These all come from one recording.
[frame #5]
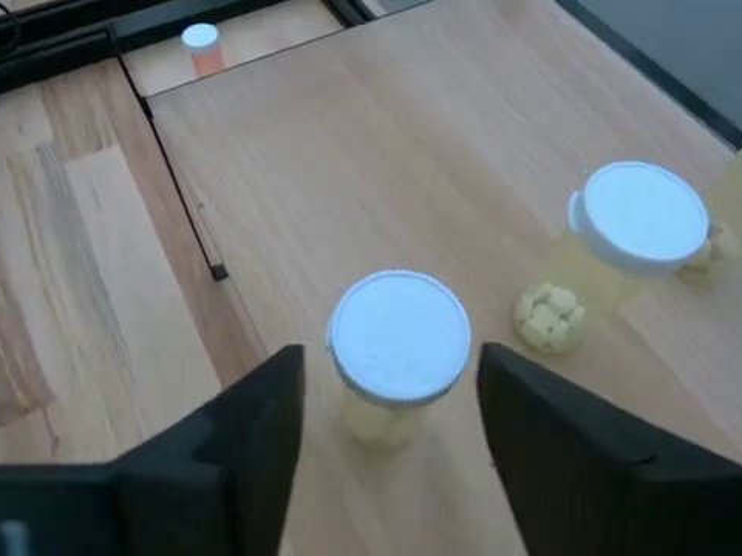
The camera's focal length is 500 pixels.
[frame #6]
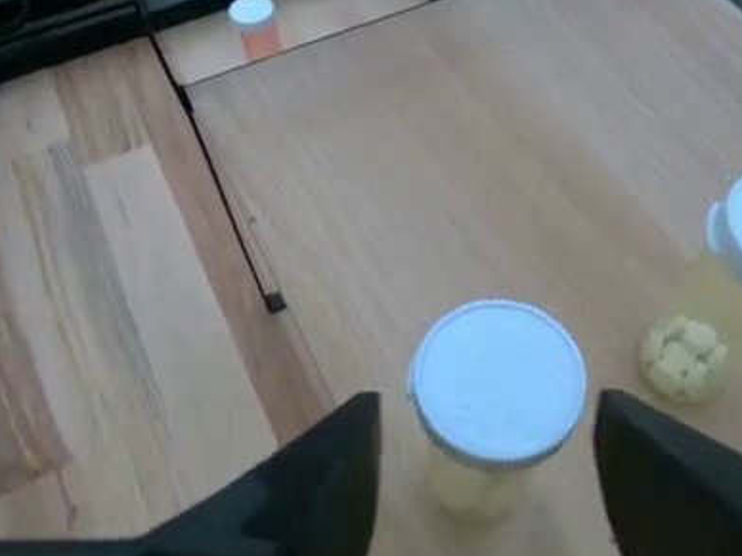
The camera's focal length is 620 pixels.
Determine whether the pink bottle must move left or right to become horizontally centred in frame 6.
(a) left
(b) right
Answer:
(b) right
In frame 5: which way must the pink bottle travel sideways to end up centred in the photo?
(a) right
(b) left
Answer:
(a) right
